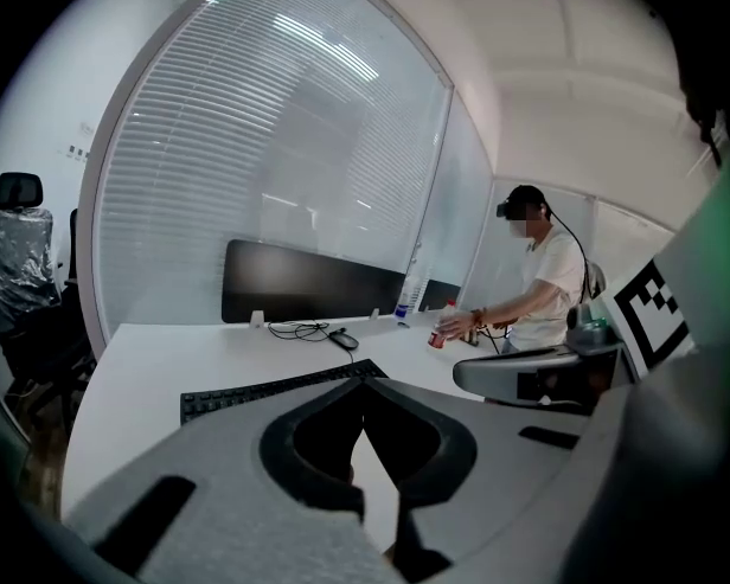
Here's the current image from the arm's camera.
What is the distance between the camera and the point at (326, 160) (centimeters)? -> Approximately 49.9 centimeters
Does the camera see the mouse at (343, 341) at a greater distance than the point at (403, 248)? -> Nope
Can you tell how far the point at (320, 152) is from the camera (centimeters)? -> Approximately 47.7 centimeters
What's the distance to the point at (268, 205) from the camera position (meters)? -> Approximately 0.441 meters
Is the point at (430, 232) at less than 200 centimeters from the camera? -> Yep
